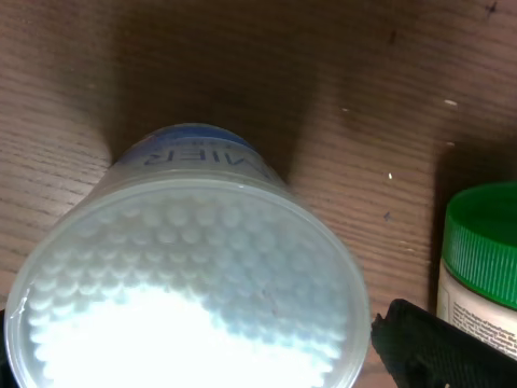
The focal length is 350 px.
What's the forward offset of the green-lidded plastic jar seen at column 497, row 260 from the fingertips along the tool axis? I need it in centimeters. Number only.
2.5

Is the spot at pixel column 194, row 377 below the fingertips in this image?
yes

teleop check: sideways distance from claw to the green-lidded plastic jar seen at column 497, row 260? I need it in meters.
0.097 to the right

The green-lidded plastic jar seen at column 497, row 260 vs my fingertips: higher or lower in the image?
higher

